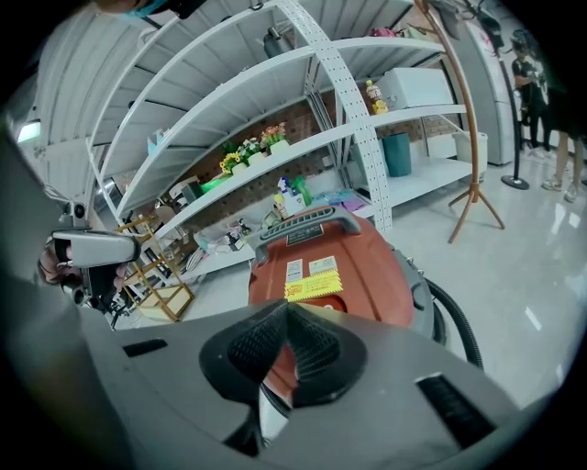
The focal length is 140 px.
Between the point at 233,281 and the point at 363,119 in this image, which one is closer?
the point at 363,119

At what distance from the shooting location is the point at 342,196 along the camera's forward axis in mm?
779

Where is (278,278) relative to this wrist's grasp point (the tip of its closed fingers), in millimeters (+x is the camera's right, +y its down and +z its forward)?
(-9, 1, 63)

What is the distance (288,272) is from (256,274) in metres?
0.053

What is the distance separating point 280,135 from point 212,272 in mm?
1320

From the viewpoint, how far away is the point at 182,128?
1.651ft

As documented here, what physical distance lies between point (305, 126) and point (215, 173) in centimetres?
97.1

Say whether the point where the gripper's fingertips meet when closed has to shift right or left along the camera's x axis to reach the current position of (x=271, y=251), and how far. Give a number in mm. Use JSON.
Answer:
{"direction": "left", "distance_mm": 23}

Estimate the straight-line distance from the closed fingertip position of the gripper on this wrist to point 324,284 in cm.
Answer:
5.2

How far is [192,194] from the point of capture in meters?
0.704

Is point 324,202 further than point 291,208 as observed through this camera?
No

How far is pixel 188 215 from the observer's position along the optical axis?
741 millimetres

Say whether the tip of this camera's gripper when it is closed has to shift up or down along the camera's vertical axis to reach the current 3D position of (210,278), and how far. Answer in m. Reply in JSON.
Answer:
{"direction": "down", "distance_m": 0.354}

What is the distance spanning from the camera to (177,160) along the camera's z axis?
859 millimetres

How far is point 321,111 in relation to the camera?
34.48 inches

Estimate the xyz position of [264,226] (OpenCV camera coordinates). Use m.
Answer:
(-0.201, -0.068, 1.037)

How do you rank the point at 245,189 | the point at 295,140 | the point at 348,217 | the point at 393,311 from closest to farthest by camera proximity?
the point at 393,311 < the point at 348,217 < the point at 295,140 < the point at 245,189

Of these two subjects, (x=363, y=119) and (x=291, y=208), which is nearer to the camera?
(x=363, y=119)

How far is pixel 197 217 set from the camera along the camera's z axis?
149.8cm

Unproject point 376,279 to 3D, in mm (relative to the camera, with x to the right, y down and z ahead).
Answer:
(80, 42, 116)

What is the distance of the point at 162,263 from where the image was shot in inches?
63.30

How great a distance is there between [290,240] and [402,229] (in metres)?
0.805

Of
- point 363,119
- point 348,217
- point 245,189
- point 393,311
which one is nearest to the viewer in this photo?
point 393,311

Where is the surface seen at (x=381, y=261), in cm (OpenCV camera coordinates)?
(9.6, 2.8, 13.2)

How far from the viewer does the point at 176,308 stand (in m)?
0.883

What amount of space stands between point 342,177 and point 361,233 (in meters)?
1.144

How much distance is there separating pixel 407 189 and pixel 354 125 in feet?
1.628
